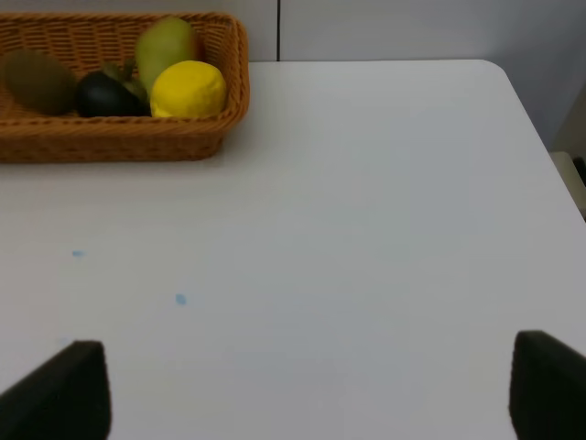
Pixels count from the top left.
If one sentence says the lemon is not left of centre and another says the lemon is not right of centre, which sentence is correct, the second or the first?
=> the second
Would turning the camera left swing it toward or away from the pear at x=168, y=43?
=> toward
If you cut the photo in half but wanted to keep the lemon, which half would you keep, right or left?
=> left
